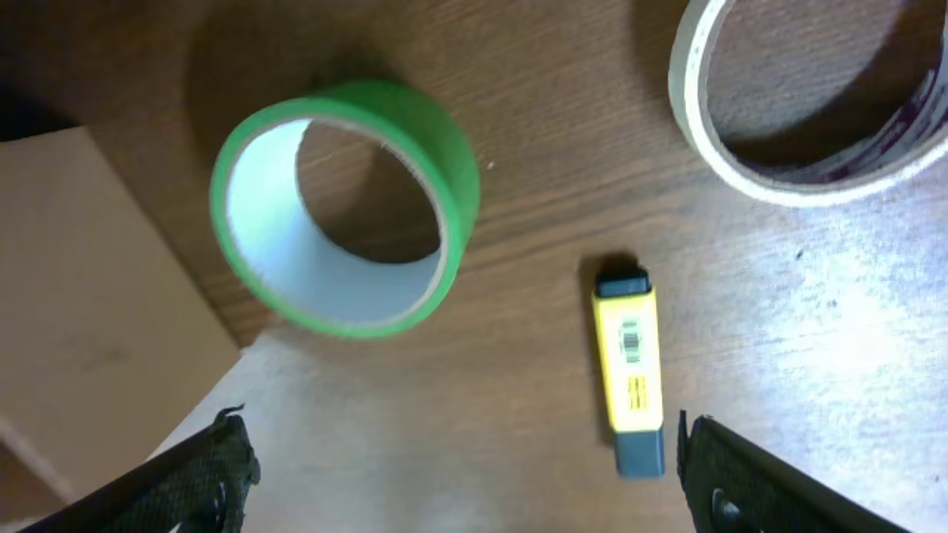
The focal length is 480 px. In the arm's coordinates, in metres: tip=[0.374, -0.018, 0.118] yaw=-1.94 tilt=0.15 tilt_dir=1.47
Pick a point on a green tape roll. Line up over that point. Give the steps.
Green tape roll: pixel (350, 296)
Going straight down, the gripper lands at: (514, 212)
Error right in the image ≈ -0.066 m
Error up in the image ≈ -0.031 m
Image right, in the arm's axes = (cos(yaw), sin(yaw)) = (cos(-1.94), sin(-1.94)) = (-0.361, -0.933)
Image up, in the arm's axes = (-sin(yaw), cos(yaw)) = (0.933, -0.361)
Move = error right × image right + error up × image up = -0.066 × (-0.361, -0.933) + (-0.031) × (0.933, -0.361) = (-0.005, 0.073) m
Target = tip + move = (0.374, -0.018) + (-0.005, 0.073) = (0.369, 0.055) m
Distance to move = √((-0.005)² + 0.073²) = 0.073 m
Lined up before moving (within 0.02 m)? 0.073 ≥ 0.02, so no
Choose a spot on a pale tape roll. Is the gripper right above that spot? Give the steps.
Pale tape roll: pixel (890, 156)
Going straight down, the gripper lands at: (514, 212)
Error right in the image ≈ 0.126 m
Error up in the image ≈ 0.035 m
Image right, in the arm's axes = (cos(yaw), sin(yaw)) = (cos(-1.94), sin(-1.94)) = (-0.361, -0.933)
Image up, in the arm's axes = (-sin(yaw), cos(yaw)) = (0.933, -0.361)
Move = error right × image right + error up × image up = 0.126 × (-0.361, -0.933) + 0.035 × (0.933, -0.361) = (-0.013, -0.130) m
Target = tip + move = (0.374, -0.018) + (-0.013, -0.130) = (0.361, -0.148) m
Distance to move = √((-0.013)² + (-0.130)²) = 0.131 m
Lined up (within 0.02 m)? 0.131 ≥ 0.02, so no
